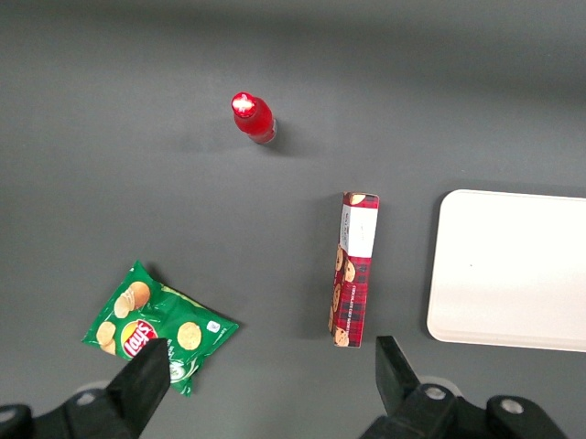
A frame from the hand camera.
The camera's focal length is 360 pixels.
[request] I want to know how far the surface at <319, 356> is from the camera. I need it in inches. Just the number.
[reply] 24.6
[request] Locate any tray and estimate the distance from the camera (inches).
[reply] <513, 270>, 23.7 inches
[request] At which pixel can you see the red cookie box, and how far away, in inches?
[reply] <353, 270>, 20.5 inches
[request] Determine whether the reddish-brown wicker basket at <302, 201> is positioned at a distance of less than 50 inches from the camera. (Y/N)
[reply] Not in this picture.
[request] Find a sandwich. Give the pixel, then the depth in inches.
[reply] Not in the image.
